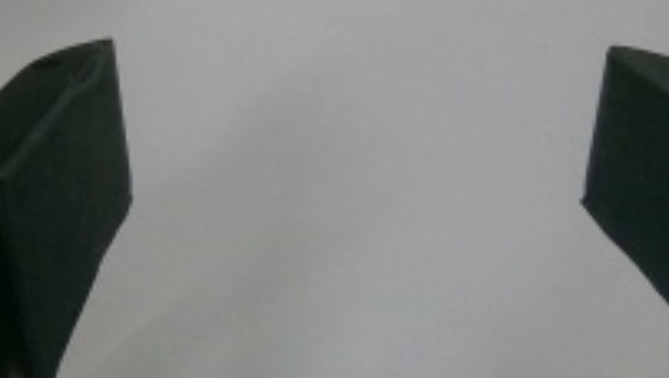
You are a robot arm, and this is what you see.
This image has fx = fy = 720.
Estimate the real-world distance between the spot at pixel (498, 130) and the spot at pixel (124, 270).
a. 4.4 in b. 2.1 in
a
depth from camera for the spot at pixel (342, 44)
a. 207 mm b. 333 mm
a
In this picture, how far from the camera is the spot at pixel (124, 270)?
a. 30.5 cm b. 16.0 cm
b
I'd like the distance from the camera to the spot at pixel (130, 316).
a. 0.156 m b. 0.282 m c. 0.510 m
a
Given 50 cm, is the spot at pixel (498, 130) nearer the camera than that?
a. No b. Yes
b
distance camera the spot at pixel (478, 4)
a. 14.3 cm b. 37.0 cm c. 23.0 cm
c
